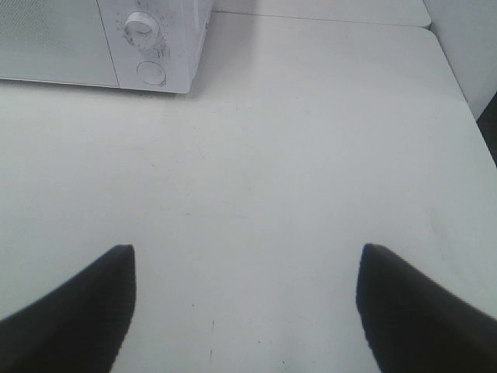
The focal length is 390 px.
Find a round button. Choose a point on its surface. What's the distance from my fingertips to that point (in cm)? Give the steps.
Where the fingertips would meet: pixel (248, 272), depth ≈ 12.0 cm
Round button: pixel (151, 71), depth ≈ 49.2 cm
Ahead = object depth − fingertip depth = 49.2 − 12.0 = 37.2 cm
Right of the fingertips ≈ -12.3 cm
Down from the fingertips ≈ -15.7 cm
Total distance = √(ahead² + right² + down²) = √(37.2² + (-12.3)² + (-15.7)²) = 42.2 cm
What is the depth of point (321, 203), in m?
0.434
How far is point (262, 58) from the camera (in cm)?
60.3
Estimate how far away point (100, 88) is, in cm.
53.9
